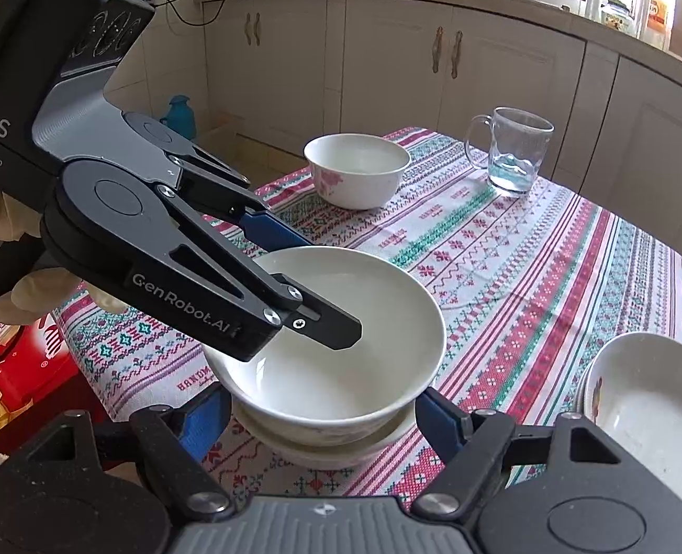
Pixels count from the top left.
- closest to lens, the spot at pixel [500, 88] or the spot at pixel [412, 208]: spot at pixel [412, 208]
- shallower of the spot at pixel [137, 55] and the spot at pixel [104, 29]: spot at pixel [104, 29]
- shallower of the spot at pixel [348, 142] and the spot at pixel [175, 83]: spot at pixel [348, 142]
